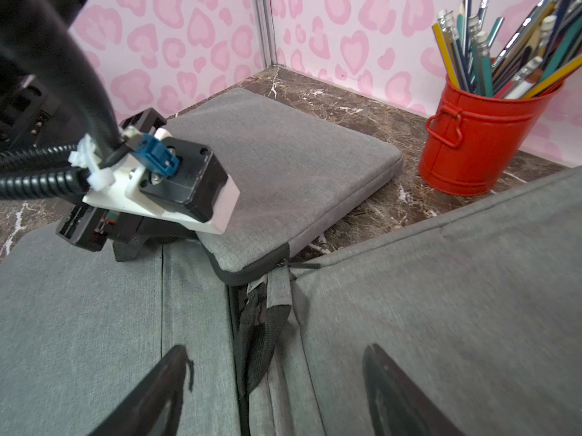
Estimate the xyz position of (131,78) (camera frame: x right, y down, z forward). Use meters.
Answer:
(-0.370, -0.302, 0.539)

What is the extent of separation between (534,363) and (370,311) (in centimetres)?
9.5

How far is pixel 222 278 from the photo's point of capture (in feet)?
0.656

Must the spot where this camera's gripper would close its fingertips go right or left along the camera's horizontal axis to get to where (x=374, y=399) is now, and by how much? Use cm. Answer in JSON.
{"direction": "right", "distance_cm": 3.6}

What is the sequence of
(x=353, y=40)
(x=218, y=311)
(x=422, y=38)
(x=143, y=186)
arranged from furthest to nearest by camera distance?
(x=353, y=40)
(x=422, y=38)
(x=218, y=311)
(x=143, y=186)

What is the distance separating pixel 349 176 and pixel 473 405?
0.211m

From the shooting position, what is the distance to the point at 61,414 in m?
0.180

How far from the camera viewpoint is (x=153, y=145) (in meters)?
0.109

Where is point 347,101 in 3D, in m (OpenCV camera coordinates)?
(0.113, -0.221, 0.506)

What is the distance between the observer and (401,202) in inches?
13.04

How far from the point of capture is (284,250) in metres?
0.216

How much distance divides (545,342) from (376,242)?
117 mm

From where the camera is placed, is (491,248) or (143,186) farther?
(491,248)

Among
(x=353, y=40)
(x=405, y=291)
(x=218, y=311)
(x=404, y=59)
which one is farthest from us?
(x=353, y=40)

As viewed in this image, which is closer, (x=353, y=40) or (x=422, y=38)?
(x=422, y=38)

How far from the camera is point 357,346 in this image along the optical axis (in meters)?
0.177

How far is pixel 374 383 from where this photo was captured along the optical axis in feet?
0.285

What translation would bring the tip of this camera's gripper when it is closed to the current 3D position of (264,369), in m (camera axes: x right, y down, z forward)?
(-0.012, 0.047, 0.072)

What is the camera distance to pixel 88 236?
144mm

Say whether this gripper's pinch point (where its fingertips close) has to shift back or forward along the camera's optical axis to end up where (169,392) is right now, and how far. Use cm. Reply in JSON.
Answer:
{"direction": "back", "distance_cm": 1.9}

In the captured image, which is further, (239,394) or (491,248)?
(491,248)

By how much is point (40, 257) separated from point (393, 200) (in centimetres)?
45.4

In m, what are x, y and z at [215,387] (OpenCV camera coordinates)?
(-0.057, 0.119, 0.180)

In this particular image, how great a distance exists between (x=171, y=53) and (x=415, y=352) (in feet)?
2.317

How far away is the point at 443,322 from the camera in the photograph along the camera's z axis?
18.2 centimetres

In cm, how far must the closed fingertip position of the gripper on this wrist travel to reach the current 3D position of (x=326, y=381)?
9.4

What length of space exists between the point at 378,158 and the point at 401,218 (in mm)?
75
